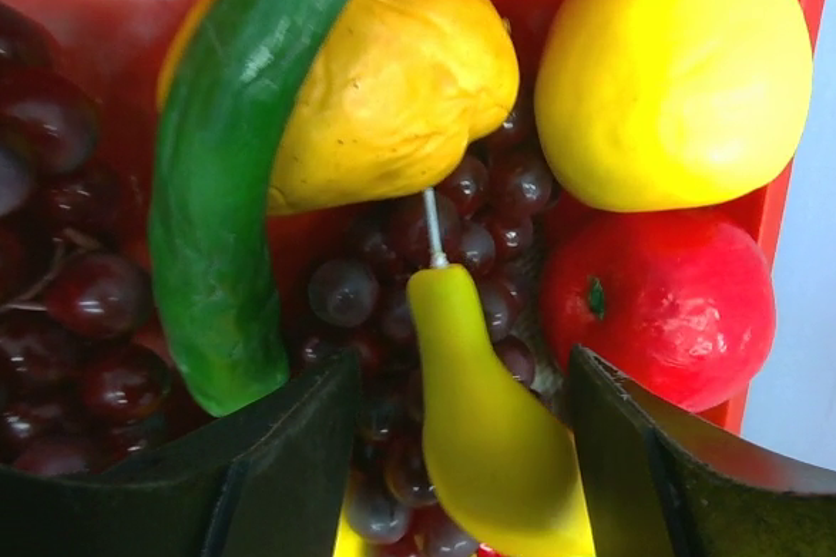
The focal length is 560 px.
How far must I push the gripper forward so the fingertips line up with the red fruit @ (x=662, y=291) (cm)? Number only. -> 2.4
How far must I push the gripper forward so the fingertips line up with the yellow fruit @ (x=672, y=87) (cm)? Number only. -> 4.7
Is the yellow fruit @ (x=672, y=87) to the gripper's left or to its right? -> right
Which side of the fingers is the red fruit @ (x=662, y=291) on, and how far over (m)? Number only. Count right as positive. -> 0.059
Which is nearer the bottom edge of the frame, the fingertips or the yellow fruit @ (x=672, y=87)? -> the fingertips
